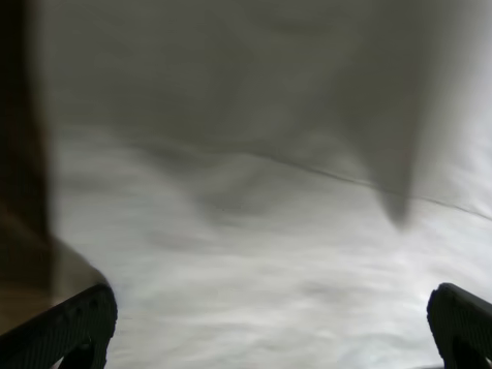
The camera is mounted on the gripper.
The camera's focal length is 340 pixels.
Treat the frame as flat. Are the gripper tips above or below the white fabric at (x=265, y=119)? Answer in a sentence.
In the frame, the gripper tips are below the white fabric at (x=265, y=119).
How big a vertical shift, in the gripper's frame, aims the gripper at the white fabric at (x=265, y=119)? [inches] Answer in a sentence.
In gripper coordinates, the vertical delta from the gripper's pointing axis to the white fabric is 1.9 in up.
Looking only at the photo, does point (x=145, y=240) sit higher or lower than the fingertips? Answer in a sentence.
Point (x=145, y=240) is higher in the photo.
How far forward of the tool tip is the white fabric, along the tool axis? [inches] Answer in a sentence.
The along-axis distance from the fingertips to the white fabric works out to 0.6 in.
